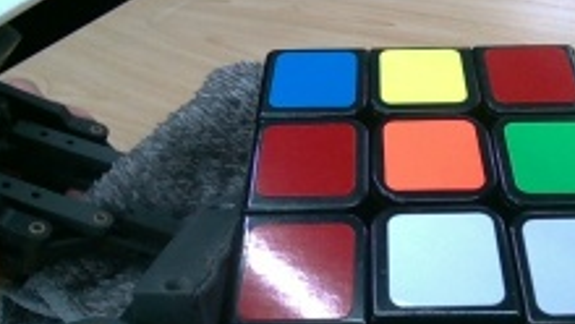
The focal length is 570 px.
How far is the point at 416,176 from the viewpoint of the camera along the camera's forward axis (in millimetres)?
85

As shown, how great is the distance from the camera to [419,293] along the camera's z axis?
0.07m

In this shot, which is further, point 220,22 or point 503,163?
point 220,22

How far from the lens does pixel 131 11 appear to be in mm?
565

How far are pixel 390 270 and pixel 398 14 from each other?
1.167 feet

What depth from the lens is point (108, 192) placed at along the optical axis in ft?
0.78

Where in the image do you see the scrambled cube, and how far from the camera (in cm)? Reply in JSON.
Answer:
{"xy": [432, 236], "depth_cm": 7.8}

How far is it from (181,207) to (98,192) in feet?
0.11

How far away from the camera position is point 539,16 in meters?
0.34

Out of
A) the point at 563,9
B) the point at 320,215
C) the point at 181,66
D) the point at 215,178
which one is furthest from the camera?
the point at 181,66

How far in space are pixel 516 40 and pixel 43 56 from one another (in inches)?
16.17

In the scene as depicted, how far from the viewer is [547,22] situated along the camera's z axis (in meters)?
0.34

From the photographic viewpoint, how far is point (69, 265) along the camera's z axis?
0.23 meters

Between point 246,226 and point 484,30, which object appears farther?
point 484,30

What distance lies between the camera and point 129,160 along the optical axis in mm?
248

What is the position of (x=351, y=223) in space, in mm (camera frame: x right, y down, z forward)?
(9, 9, 82)

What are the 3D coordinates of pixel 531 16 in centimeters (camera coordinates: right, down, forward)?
(15.5, -9.3, 34.8)

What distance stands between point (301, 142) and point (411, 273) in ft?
0.10
